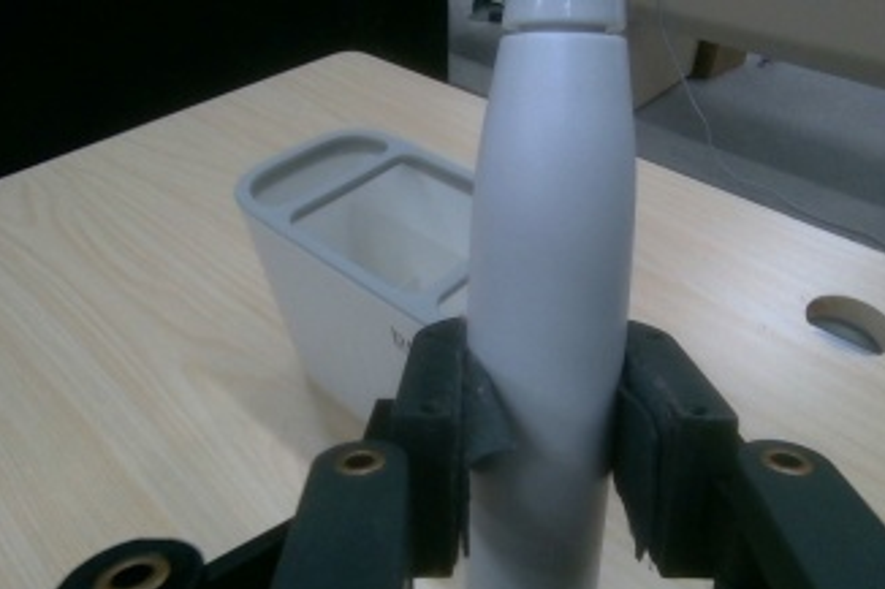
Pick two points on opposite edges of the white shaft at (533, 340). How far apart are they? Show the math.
Real size ~ 2.2 cm
Opposite edges: (471, 337), (623, 346)
Size in pixels = sqrt((623 - 471)**2 + (346 - 337)**2) = 152 px
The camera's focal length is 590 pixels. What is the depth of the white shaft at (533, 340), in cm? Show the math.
Depth = focal length * real size / size in pixels = 590 * 2.2 / 152 = 8.5 cm
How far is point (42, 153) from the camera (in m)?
0.872
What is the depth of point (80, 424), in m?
0.295
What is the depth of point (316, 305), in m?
0.241
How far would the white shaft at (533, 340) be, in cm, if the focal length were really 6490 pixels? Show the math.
Depth = focal length * real size / size in pixels = 6490 * 2.2 / 152 = 93.9 cm
